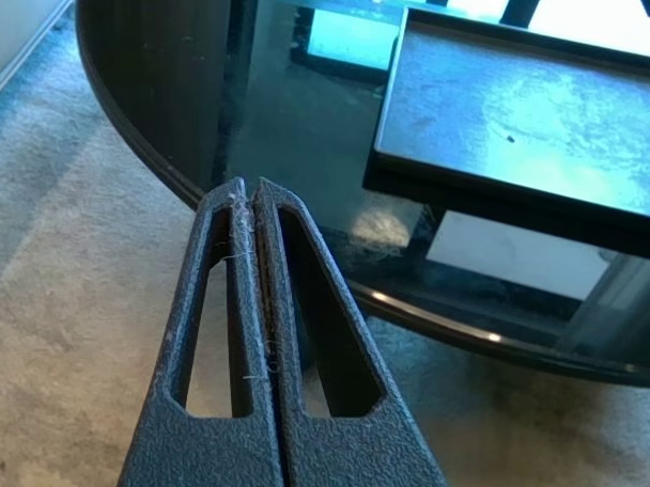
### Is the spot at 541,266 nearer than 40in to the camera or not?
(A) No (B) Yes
B

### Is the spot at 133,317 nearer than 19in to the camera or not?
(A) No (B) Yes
A

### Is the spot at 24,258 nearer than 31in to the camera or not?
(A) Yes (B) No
B

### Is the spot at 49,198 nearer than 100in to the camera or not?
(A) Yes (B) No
A

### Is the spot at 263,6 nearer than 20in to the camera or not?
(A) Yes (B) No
B

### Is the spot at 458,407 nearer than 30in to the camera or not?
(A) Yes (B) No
B

